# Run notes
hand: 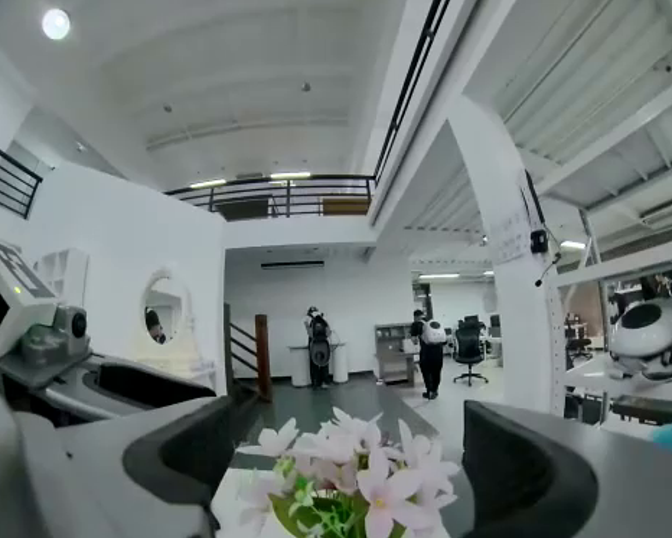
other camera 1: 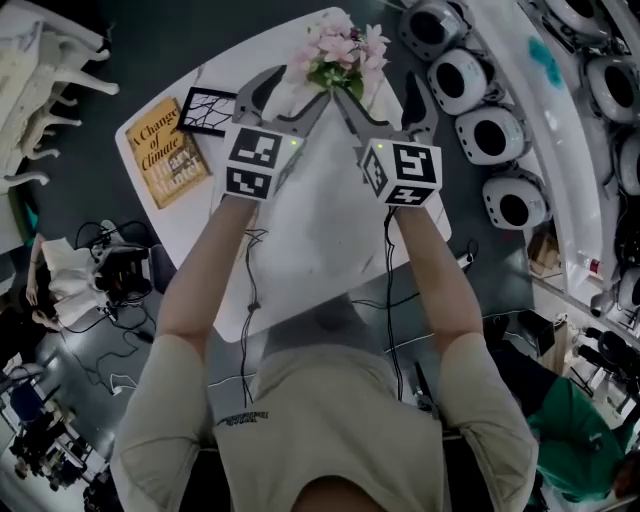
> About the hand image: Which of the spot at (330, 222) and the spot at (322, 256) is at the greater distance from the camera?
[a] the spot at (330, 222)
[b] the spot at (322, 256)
[b] the spot at (322, 256)
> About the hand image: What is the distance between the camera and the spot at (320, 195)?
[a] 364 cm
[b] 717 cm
[a] 364 cm
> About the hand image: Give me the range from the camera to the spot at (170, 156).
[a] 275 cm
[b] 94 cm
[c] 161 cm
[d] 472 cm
[d] 472 cm
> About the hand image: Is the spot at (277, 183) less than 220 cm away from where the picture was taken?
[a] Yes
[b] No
[b] No
